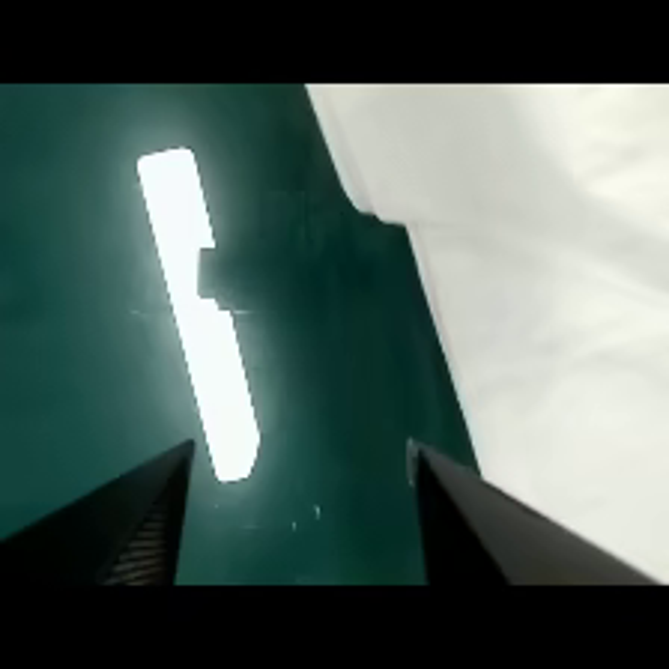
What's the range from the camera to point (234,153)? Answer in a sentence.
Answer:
That's 27.9 cm.
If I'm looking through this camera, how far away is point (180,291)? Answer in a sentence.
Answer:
Point (180,291) sits about 28.9 cm away.
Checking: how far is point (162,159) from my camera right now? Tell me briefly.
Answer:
Approximately 27.8 cm.
